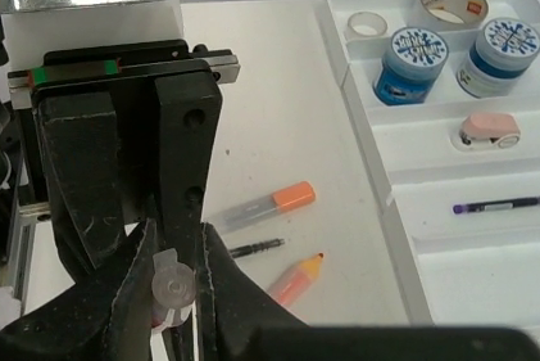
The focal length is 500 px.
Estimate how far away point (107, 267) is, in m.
0.10
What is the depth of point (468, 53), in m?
0.58
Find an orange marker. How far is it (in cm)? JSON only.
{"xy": [305, 272], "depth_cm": 48.0}
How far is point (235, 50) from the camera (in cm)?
64.5
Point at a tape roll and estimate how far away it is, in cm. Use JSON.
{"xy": [448, 4], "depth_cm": 63.8}
